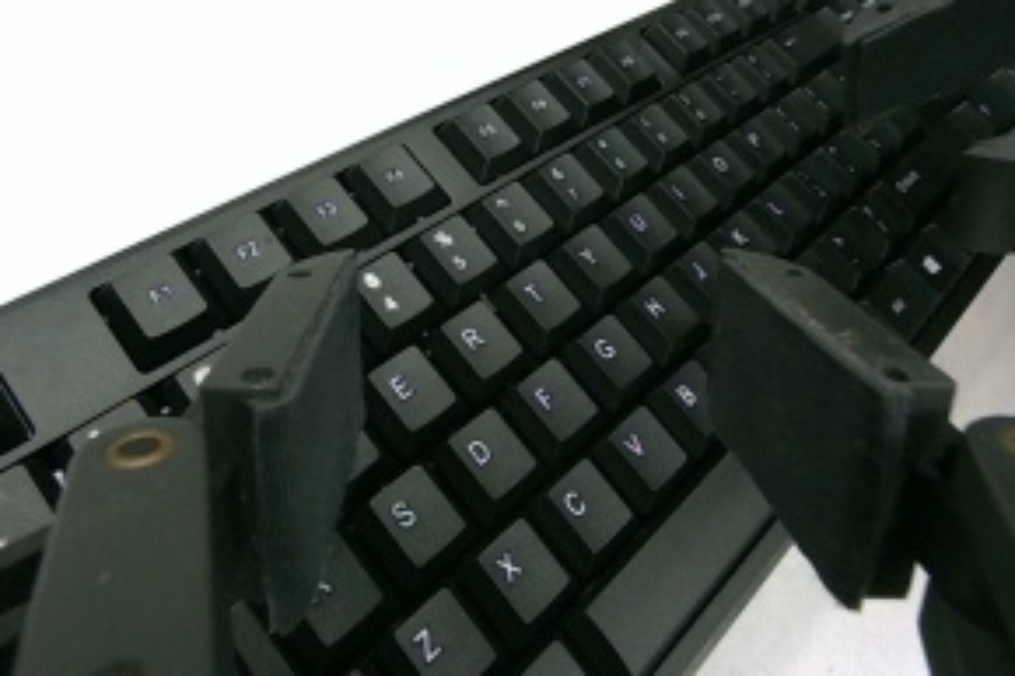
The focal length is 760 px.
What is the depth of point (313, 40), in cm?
21.7
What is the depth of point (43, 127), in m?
0.176
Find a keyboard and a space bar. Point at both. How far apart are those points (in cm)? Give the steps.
Keyboard: at (561, 541), depth ≈ 14.1 cm
Space bar: at (631, 621), depth ≈ 13.8 cm
Gap across the image ≈ 1.8 cm
Depth gap = 14.1 - 13.8 = 0.3 cm
Straight-line distance = sqrt(gap across the image^2 + depth gap^2) = sqrt(1.8^2 + 0.3^2) = 1.8 cm
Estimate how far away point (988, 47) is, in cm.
15.8
